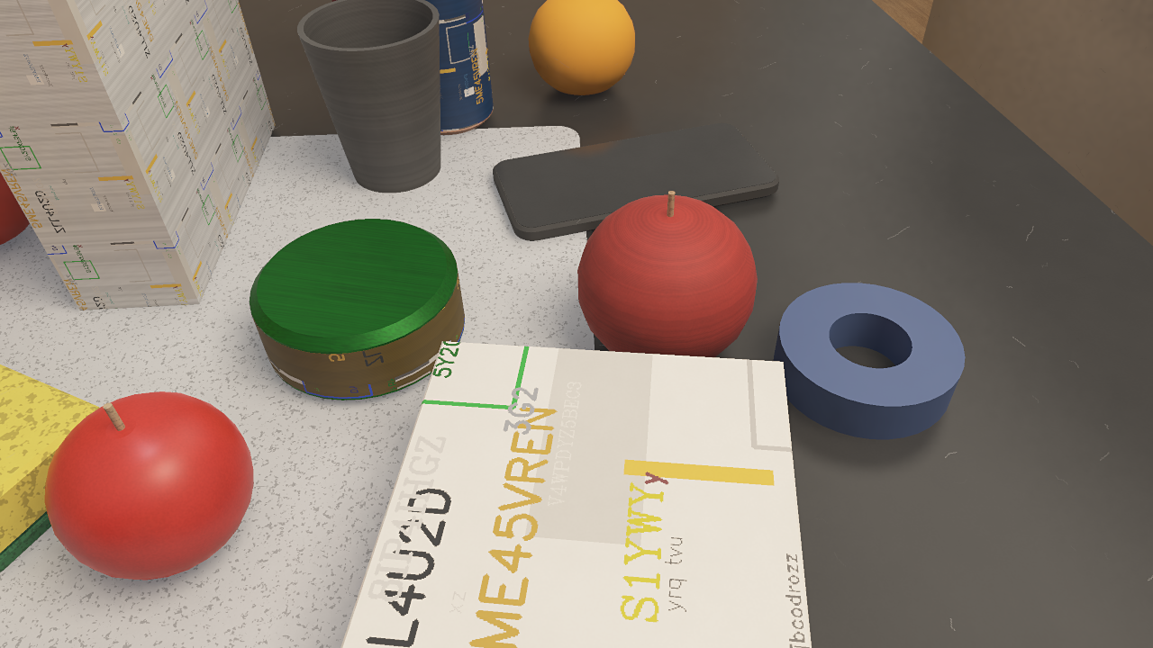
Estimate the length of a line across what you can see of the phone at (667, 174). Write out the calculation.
True size ≈ 14.3 cm
Endpoints: (503, 203), (763, 158)
Apparent size = sqrt((763 - 503)^2 + (203 - 158)^2) = 264 px
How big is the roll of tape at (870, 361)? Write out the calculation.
True size ≈ 6.8 cm
Endpoints: (779, 331), (954, 390)
Apparent size = sqrt((954 - 779)^2 + (390 - 331)^2) = 185 px
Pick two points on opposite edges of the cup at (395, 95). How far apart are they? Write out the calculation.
True size ≈ 5.7 cm
Endpoints: (323, 97), (439, 95)
Apparent size = sqrt((439 - 323)^2 + (97 - 95)^2) = 116 px
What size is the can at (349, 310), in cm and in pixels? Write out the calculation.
True size ≈ 8.0 cm
Endpoints: (256, 326), (460, 292)
Apparent size = sqrt((460 - 256)^2 + (326 - 292)^2) = 207 px
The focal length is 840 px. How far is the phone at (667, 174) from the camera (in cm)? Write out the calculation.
Depth = focal length * true size / apparent size = 840 * 14.3 / 264 = 45.5 cm
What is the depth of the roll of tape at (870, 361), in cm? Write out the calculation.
Depth = focal length * true size / apparent size = 840 * 6.8 / 185 = 30.9 cm
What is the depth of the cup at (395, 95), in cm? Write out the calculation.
Depth = focal length * true size / apparent size = 840 * 5.7 / 116 = 41.3 cm
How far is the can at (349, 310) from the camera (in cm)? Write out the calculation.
Depth = focal length * true size / apparent size = 840 * 8.0 / 207 = 32.5 cm
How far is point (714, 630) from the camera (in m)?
0.216
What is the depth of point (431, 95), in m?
0.424
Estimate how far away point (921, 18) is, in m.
2.326
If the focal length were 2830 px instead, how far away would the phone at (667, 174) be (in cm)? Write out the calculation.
Depth = focal length * true size / apparent size = 2830 * 14.3 / 264 = 153.3 cm
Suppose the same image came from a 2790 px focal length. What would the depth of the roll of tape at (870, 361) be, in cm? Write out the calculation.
Depth = focal length * true size / apparent size = 2790 * 6.8 / 185 = 102.6 cm
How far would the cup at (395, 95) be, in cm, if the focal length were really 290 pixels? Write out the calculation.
Depth = focal length * true size / apparent size = 290 * 5.7 / 116 = 14.2 cm
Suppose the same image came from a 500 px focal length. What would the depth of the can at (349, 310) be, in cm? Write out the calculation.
Depth = focal length * true size / apparent size = 500 * 8.0 / 207 = 19.3 cm
